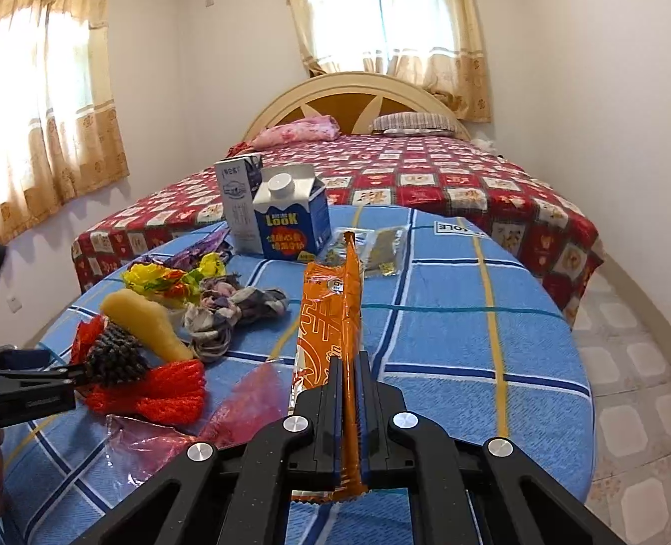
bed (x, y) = 448,178
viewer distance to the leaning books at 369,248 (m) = No leaning books visible
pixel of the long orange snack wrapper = 333,303
